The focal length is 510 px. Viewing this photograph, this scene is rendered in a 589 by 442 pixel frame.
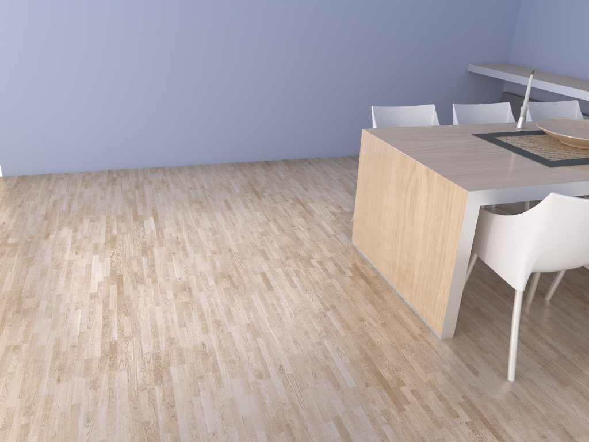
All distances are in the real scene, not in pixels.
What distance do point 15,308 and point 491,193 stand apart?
7.21 feet

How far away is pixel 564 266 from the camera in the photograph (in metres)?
2.03

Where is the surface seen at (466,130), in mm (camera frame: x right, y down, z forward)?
(993, -522, 2941)

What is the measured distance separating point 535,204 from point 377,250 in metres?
1.75

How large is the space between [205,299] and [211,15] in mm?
2473

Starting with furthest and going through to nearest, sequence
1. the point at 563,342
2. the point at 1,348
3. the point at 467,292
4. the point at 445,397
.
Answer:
1. the point at 467,292
2. the point at 563,342
3. the point at 1,348
4. the point at 445,397

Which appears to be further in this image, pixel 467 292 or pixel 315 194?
pixel 315 194

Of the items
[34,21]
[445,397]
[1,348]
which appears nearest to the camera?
[445,397]

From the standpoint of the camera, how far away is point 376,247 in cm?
285

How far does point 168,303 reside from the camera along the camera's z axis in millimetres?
2494

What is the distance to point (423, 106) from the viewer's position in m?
3.24

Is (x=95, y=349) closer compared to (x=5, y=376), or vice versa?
(x=5, y=376)

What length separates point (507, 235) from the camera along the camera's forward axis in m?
2.05

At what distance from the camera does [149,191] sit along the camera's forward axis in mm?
3817

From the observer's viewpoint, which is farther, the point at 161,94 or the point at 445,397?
the point at 161,94

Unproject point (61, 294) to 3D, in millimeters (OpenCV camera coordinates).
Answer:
(-1151, 366, 2523)

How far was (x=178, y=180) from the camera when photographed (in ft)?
13.3

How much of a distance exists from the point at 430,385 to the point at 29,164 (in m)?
3.47

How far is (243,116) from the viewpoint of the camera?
173 inches

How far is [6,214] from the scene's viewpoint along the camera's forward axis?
3349 millimetres

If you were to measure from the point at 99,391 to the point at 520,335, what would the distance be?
1.84 metres

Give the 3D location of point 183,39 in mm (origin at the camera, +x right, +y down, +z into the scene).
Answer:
(-872, -1421, 3994)

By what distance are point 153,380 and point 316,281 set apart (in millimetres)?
1037
